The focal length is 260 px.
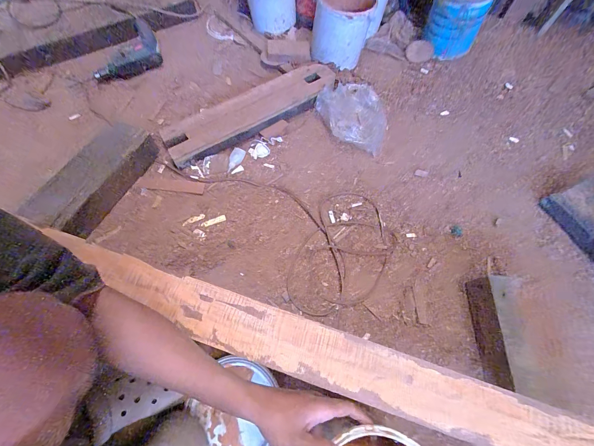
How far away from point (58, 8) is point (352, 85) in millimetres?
1110

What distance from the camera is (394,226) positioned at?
65.9cm

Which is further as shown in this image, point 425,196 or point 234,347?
point 425,196

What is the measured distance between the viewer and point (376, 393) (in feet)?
1.120

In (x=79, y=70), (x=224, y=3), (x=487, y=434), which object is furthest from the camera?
(x=224, y=3)

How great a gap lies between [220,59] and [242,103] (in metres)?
0.328

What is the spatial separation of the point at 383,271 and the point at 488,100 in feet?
2.440

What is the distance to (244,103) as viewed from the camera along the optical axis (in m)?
0.816

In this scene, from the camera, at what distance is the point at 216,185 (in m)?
0.689

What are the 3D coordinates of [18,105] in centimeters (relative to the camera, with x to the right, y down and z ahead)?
(-87.3, -36.9, 81.5)

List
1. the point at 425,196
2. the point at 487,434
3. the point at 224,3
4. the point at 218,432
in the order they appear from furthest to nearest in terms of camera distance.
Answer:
1. the point at 224,3
2. the point at 425,196
3. the point at 218,432
4. the point at 487,434

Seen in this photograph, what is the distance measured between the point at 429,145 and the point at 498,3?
0.657m

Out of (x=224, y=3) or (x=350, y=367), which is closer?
(x=350, y=367)

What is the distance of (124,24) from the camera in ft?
3.113

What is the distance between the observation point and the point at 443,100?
0.835 metres

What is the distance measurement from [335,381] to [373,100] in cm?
76.1

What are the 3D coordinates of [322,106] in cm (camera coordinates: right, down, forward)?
(7.4, -34.3, 76.5)

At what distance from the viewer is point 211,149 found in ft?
2.381

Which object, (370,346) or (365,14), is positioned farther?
(365,14)

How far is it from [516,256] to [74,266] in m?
0.850

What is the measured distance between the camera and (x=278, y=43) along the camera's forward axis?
99.6 cm

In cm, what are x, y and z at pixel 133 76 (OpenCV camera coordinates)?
(-54.1, -48.5, 86.1)

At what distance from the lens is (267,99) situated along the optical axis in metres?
0.811
